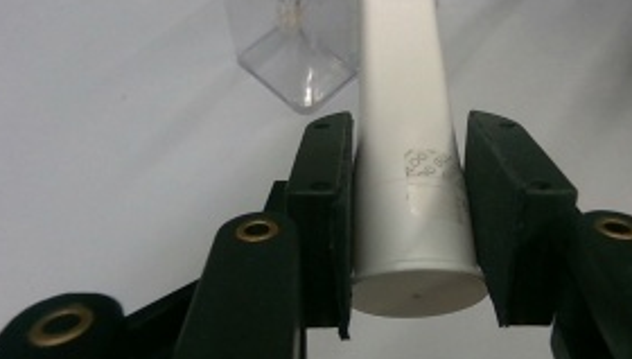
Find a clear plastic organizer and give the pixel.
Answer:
(287, 12)

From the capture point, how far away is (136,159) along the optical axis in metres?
0.267

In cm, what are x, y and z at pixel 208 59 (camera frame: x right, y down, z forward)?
(-6.1, -7.0, 29.6)

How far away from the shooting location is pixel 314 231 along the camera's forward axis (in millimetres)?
76

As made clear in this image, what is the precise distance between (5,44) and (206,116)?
0.125 meters

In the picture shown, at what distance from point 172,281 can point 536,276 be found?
0.651 feet

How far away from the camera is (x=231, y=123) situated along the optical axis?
0.277m

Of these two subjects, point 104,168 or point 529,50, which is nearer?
point 104,168

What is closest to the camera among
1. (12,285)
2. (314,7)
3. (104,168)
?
(314,7)

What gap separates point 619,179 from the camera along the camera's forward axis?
0.258m

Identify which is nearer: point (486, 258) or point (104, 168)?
point (486, 258)

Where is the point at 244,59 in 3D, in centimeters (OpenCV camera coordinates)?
(-3.9, -6.7, 28.3)

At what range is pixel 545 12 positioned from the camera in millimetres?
313

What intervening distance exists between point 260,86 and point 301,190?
222 millimetres

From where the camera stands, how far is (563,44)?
0.301 m

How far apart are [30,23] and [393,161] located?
0.294 m

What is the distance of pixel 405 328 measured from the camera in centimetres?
22.6

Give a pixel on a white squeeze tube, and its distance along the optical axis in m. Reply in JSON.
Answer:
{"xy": [407, 132], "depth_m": 0.094}

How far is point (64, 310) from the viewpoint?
0.065m
